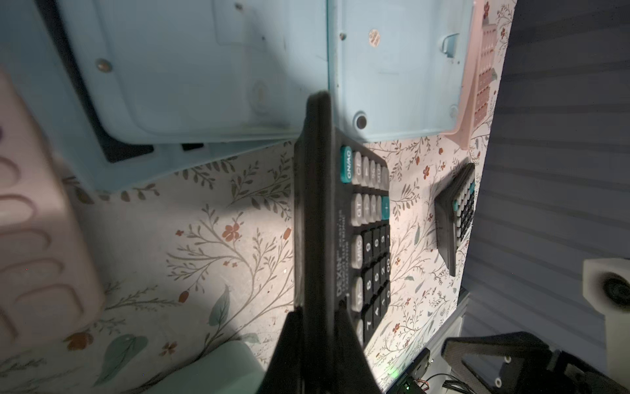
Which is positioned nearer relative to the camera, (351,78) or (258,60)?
(258,60)

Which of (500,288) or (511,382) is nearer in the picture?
(511,382)

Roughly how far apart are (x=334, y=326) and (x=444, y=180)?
1.113 ft

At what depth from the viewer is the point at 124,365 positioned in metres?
0.141

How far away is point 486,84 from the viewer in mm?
303

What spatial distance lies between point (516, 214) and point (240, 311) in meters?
0.575

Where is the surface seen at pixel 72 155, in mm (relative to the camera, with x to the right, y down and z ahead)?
(-82, -13, 75)

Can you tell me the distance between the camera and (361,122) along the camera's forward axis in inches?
5.80

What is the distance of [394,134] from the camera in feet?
0.533

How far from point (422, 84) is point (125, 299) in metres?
0.231

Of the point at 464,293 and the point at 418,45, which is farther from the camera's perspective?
the point at 464,293

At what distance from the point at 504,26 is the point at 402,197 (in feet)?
0.982

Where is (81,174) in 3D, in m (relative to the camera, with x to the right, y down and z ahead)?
(-0.082, -0.007, 0.077)

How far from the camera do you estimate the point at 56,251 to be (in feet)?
0.315

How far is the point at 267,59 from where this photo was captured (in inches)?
3.43

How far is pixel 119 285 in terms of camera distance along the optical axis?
12.8 cm

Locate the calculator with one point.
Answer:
(340,239)

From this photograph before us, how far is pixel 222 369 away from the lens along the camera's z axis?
0.154 m
